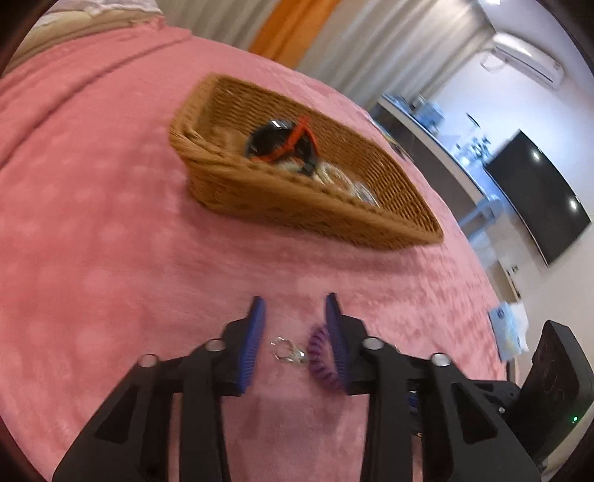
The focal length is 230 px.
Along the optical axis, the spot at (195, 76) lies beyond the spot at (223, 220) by 0.151m.
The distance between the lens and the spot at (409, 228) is 0.179m.
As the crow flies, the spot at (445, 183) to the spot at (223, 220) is 1.853m.
